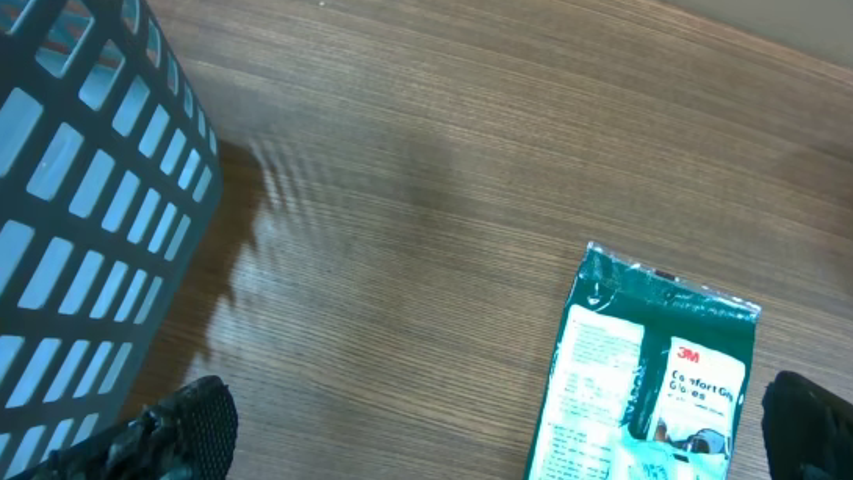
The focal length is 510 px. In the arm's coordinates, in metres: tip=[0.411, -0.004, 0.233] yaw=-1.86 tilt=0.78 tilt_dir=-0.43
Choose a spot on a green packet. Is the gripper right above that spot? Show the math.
Green packet: pixel (633, 444)
Spot straight below the gripper: (446, 394)
Offset right in the image ≈ 0.110 m
Offset up in the image ≈ -0.028 m
Image right, in the arm's axes = (cos(yaw), sin(yaw)) = (cos(-1.86), sin(-1.86)) = (-0.285, -0.958)
Image up, in the arm's axes = (-sin(yaw), cos(yaw)) = (0.958, -0.285)
Move = offset right × image right + offset up × image up = 0.110 × (-0.285, -0.958) + (-0.028) × (0.958, -0.285) = (-0.058, -0.097) m
Target = tip + move = (0.411, -0.004) + (-0.058, -0.097) = (0.353, -0.101) m
Distance to move = √((-0.058)² + (-0.097)²) = 0.113 m
Lined up (within 0.02 m)? 0.113 ≥ 0.02, so no
